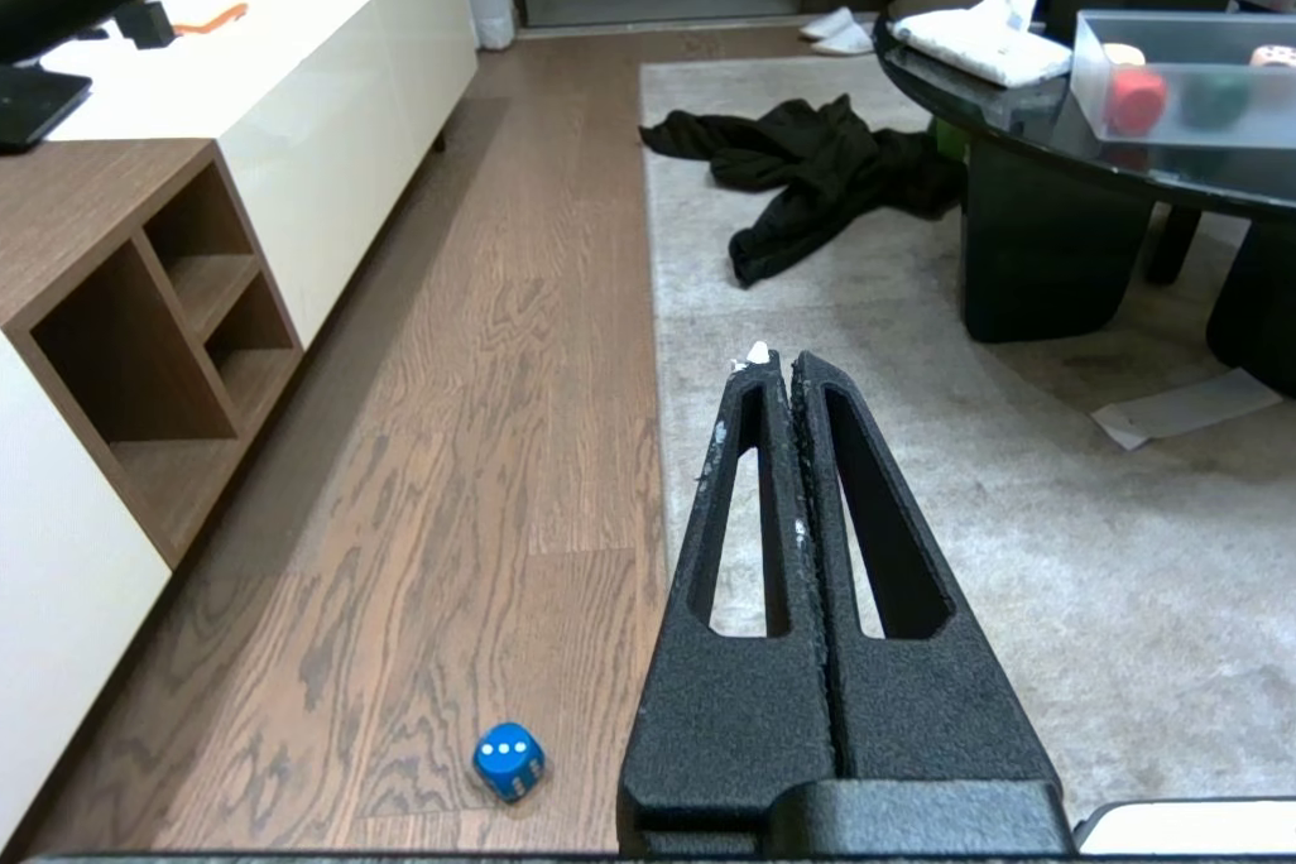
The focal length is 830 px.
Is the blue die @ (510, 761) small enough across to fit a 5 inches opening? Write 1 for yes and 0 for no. 1
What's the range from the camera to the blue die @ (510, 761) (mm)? 720
